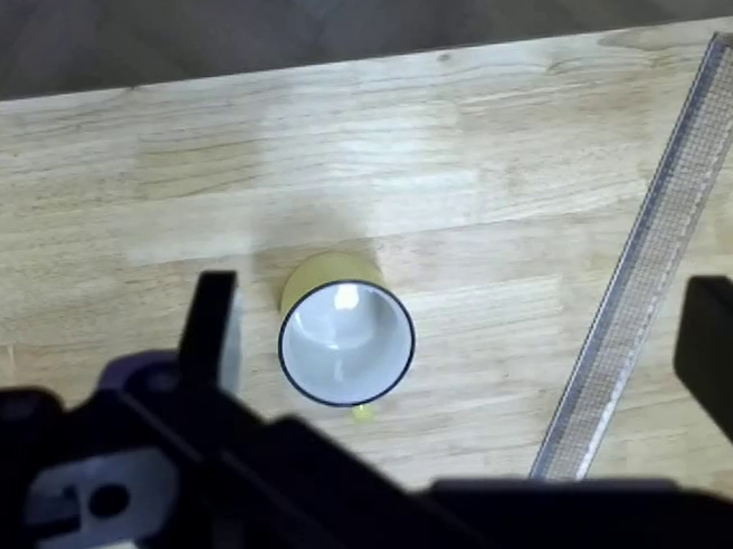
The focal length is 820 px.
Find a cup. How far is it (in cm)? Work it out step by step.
Pixel: (346, 326)
Edge pixels: (343, 407), (351, 254)
Apparent span = √((351 - 343)² + (407 - 254)²) = 153 px
Physical span ≈ 11.4 cm
Distance from the camera = focal length · physical span / apparent span = 820 · 11.4 / 153 = 61.1 cm
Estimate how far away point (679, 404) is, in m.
0.69
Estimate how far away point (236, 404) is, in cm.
11.0
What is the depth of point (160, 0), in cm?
124.4
